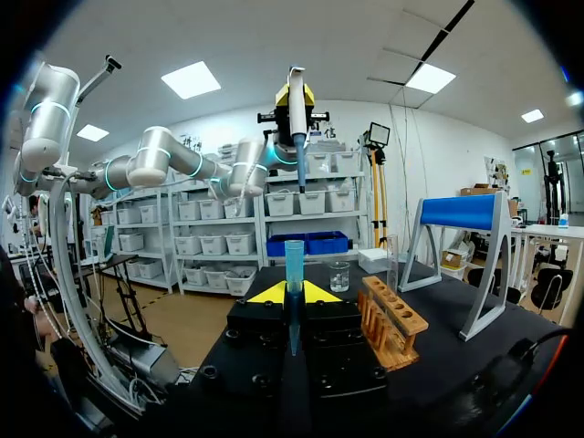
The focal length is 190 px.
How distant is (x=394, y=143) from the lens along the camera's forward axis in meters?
2.50

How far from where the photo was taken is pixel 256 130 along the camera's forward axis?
2540mm

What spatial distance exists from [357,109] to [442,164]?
1.73 metres

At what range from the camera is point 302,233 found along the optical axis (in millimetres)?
2546

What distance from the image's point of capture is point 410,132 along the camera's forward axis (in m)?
2.51

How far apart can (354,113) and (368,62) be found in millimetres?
954

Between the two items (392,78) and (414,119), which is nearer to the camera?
(392,78)

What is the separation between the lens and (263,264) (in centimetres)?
202.4

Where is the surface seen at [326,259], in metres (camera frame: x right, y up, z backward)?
(0.378, -0.579, -2.344)

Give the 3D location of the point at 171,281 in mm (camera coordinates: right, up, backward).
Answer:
(-1715, -936, -2117)

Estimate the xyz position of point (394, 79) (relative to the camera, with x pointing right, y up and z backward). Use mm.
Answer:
(1309, 1773, -1848)

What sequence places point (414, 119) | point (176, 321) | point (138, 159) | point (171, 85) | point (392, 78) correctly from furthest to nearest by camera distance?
point (414, 119)
point (392, 78)
point (171, 85)
point (176, 321)
point (138, 159)

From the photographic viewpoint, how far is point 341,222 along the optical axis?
8.282ft

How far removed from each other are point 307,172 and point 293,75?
5.976ft

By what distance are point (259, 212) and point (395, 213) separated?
188.4 cm

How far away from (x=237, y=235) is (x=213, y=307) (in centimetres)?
85.9

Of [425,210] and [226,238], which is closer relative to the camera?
[425,210]

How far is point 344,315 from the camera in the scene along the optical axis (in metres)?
0.08

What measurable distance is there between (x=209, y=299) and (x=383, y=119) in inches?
136.99

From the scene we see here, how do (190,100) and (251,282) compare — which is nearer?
(251,282)

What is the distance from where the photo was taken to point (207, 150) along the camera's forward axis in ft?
8.37

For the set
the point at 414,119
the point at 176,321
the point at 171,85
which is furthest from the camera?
the point at 414,119

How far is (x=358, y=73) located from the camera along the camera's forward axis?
71.95 inches
